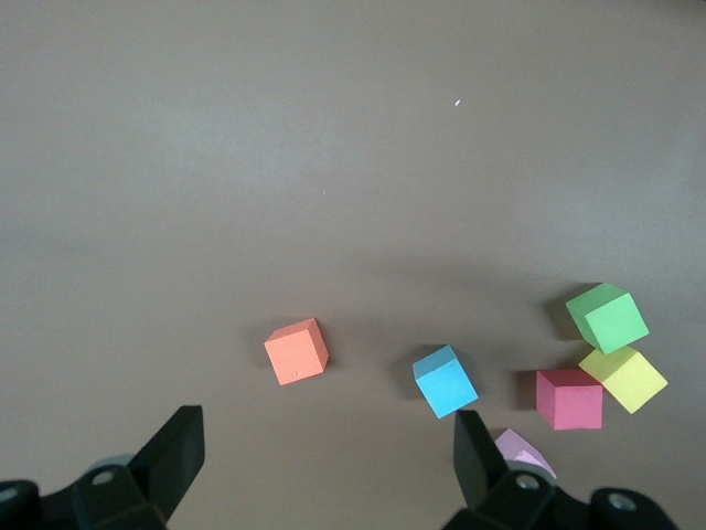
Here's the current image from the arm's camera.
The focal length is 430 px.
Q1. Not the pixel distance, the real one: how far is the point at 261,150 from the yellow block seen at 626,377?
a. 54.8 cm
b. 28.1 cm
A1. a

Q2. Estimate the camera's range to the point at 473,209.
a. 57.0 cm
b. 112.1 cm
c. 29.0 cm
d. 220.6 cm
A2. a

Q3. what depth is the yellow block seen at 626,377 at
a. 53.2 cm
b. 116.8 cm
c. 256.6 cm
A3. a

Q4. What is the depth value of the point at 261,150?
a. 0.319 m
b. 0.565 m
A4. b

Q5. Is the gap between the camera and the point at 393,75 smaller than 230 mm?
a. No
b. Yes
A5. a

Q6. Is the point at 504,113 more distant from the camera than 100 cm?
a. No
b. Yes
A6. a

